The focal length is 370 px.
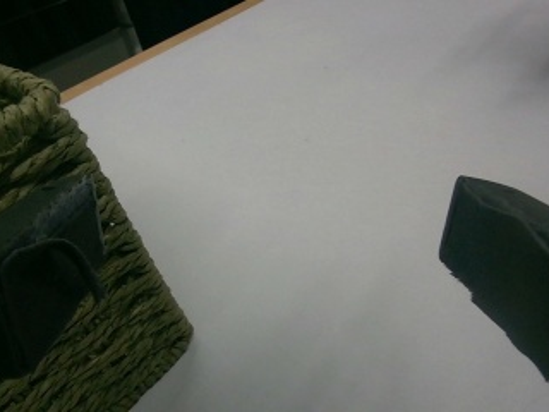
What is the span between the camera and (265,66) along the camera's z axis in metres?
0.39

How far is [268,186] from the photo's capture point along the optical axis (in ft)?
0.76

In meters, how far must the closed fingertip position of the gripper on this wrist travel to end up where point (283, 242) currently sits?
0.08

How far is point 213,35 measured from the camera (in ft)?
1.65

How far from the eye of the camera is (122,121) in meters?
0.33

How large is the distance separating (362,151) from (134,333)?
178 mm

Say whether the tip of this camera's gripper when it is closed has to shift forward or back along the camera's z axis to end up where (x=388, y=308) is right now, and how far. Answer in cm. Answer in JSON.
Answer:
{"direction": "forward", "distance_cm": 4.8}

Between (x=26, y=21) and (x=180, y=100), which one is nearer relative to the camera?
(x=180, y=100)

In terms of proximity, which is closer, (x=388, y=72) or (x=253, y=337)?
(x=253, y=337)

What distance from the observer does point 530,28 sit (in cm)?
36.3

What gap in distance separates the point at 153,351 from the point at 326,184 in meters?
0.14

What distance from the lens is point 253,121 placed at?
29.9cm

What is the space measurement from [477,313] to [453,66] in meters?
0.24

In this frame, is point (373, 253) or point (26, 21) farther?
point (26, 21)

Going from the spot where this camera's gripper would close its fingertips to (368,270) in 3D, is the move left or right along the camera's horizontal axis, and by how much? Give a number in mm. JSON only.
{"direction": "right", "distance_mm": 42}

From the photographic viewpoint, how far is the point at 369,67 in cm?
34.7

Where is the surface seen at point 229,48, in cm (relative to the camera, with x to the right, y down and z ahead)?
(-5.6, -19.1, 44.8)

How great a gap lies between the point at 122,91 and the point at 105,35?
62.74 inches

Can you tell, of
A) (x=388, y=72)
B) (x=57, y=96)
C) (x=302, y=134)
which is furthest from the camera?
(x=388, y=72)

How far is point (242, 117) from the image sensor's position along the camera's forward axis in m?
0.30

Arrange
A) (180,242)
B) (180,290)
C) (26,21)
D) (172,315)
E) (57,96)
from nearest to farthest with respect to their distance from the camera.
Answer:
(57,96) → (172,315) → (180,290) → (180,242) → (26,21)

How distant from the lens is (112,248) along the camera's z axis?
112mm

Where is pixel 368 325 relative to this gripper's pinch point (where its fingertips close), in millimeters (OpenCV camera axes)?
(37, 43, 43)

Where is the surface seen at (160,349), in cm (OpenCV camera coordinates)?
(-4.5, 5.6, 14.2)

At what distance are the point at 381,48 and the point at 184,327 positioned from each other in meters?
0.34

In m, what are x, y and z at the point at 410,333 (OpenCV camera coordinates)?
(0.054, 0.051, 0.152)

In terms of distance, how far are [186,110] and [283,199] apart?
0.533 feet
